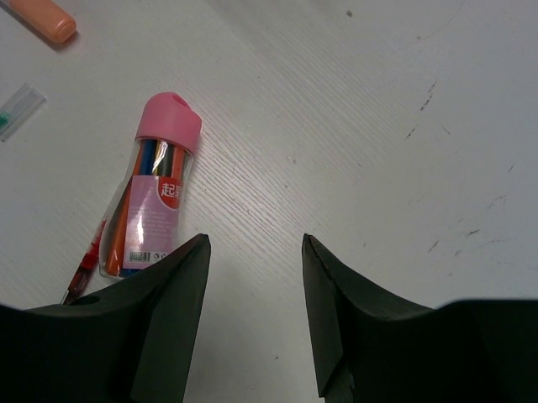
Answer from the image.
Q: For alignment with the orange marker seen at [42, 14], what lateral step should the arm take, in inches?
A: 6.4 inches left
Q: How far are you from the red pen? Measure from the fingertips. Give it in inches.
A: About 6.0 inches
Q: Is the orange marker seen at [42, 14] beyond where the jaws end up after a 10 inches advance along their pointing direction?
A: No
